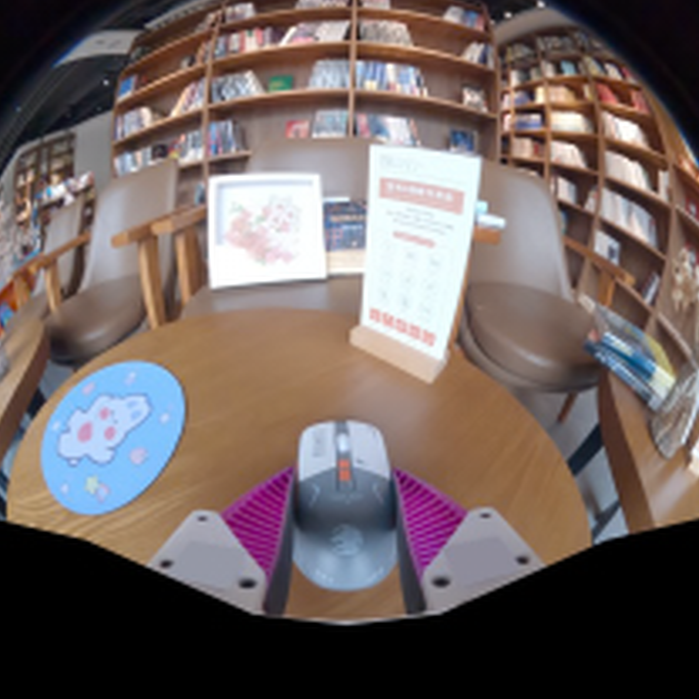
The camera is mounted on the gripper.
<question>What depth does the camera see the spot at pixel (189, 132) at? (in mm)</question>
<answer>1345 millimetres</answer>
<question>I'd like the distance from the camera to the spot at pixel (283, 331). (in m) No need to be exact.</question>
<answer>0.35 metres</answer>
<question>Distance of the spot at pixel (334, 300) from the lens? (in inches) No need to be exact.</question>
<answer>24 inches</answer>
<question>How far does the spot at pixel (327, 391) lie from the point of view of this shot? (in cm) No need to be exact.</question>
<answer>27 centimetres</answer>
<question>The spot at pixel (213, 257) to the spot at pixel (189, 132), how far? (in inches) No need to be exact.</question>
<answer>65 inches</answer>
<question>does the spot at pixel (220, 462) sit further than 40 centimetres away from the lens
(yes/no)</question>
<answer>No</answer>
